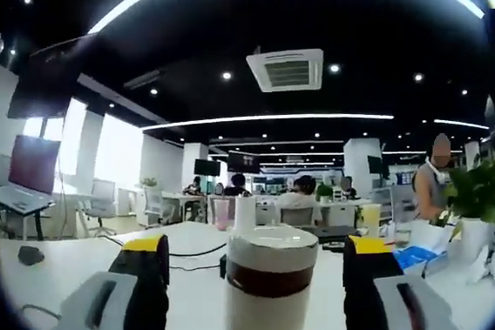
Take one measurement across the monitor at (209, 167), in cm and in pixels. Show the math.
Actual size ≈ 55.5 cm
Opposite edges: (194, 166), (219, 169)
Size in the image = √((219 - 194)² + (169 - 166)²) = 25 px
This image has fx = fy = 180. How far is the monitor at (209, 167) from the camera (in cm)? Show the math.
Depth = focal length · actual size / size in the image = 180 · 55.5 / 25 = 399.6 cm
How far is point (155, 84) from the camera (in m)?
3.11
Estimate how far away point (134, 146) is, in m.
4.42
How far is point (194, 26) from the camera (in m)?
1.90
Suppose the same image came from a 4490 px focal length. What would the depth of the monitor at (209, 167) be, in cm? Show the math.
Depth = focal length · actual size / size in the image = 4490 · 55.5 / 25 = 9967.8 cm
